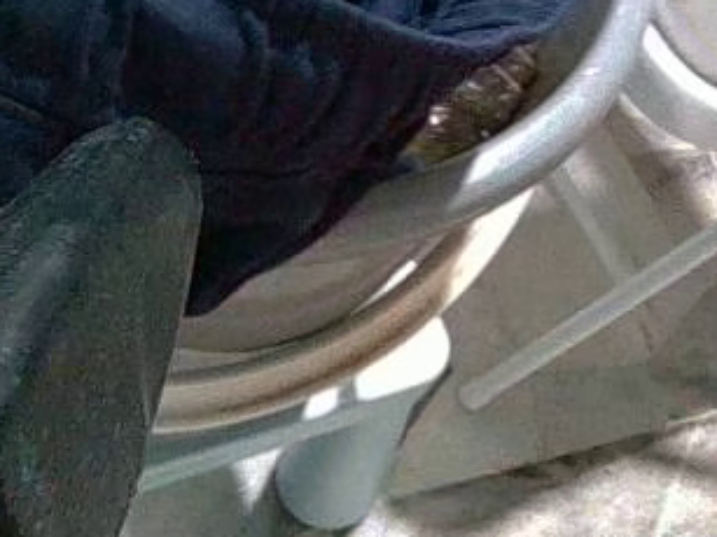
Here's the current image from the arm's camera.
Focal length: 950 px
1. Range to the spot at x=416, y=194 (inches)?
10.2 in from the camera.
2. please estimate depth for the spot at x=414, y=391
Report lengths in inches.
Roughly 23.9 in.
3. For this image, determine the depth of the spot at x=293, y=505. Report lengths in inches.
I'd say 32.1 in.
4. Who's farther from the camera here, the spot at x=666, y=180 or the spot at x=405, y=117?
The spot at x=666, y=180 is more distant.
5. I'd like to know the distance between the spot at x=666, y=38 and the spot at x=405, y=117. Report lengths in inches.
The distance is about 16.2 in.
